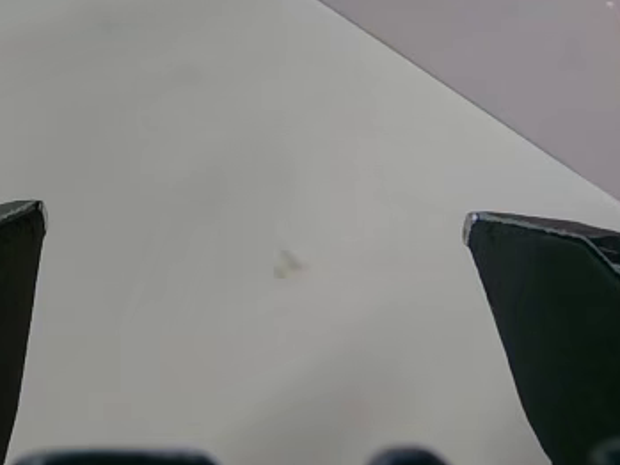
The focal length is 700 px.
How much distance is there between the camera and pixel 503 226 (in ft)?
0.32

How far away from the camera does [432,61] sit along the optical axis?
0.30m

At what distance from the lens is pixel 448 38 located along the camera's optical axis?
31.3 centimetres

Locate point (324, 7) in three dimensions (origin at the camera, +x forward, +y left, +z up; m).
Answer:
(0.318, -0.006, 0.102)

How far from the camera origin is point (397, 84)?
0.958 feet

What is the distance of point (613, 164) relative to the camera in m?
0.28

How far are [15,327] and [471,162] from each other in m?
0.21

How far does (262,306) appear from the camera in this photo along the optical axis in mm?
214

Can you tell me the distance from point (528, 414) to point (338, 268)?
0.14 meters

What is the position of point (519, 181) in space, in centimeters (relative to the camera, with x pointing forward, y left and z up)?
(26.7, -7.5, 1.9)

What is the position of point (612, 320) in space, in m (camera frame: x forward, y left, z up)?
(0.076, -0.030, -0.009)

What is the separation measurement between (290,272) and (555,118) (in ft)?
0.44

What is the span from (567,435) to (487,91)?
0.23 meters

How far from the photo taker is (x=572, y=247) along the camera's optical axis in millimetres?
82

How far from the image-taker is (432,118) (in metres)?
0.28

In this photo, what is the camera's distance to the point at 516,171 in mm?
270

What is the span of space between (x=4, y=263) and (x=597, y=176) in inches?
9.57
